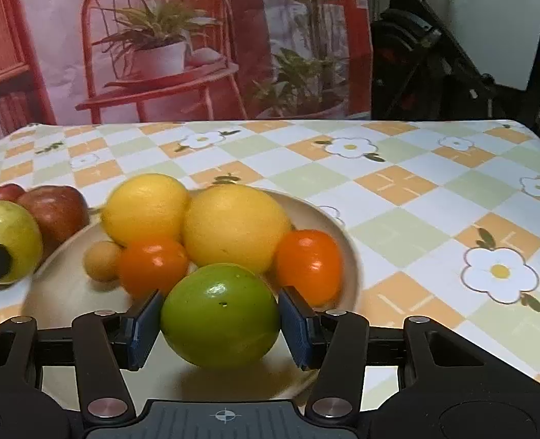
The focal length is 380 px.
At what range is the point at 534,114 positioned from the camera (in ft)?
2.77

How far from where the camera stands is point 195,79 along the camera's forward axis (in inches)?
39.12

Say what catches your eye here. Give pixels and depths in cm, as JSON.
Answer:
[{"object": "cream plate", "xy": [345, 253], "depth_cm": 21.4}, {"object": "round darker green fruit", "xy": [220, 316], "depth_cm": 12.4}, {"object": "checked floral tablecloth", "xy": [468, 196], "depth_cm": 29.4}]

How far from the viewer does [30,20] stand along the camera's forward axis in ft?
2.29

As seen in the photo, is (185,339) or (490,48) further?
(490,48)

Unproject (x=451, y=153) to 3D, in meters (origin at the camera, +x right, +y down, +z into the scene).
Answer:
(0.192, -0.066, 0.365)

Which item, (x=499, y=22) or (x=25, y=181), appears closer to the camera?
(x=25, y=181)

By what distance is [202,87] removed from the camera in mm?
1017

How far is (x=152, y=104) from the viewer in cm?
96.9

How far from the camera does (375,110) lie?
140.0cm

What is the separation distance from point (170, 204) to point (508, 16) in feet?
4.46

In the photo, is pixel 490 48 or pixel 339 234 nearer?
pixel 339 234

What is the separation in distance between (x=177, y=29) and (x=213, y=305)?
96.7 centimetres

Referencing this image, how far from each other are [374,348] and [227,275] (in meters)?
0.06

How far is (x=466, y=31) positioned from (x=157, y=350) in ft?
4.93

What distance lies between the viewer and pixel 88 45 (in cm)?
80.7

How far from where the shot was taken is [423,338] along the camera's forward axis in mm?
83

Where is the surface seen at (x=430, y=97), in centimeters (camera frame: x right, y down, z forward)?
(55.8, -40.6, 117.7)
